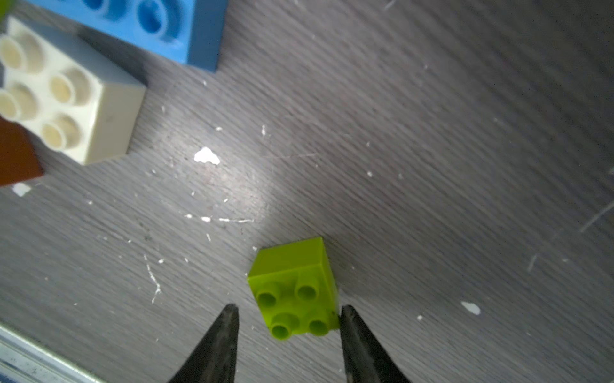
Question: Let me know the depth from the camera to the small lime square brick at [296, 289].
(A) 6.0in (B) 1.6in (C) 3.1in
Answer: (C) 3.1in

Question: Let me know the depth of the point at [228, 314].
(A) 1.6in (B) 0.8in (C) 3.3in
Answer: (C) 3.3in

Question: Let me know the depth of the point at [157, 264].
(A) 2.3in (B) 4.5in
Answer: (B) 4.5in

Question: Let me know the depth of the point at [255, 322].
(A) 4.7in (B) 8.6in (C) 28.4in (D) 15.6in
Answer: (A) 4.7in

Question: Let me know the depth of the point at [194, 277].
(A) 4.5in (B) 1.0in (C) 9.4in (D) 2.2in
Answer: (A) 4.5in

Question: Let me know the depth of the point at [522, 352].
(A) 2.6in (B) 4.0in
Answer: (B) 4.0in

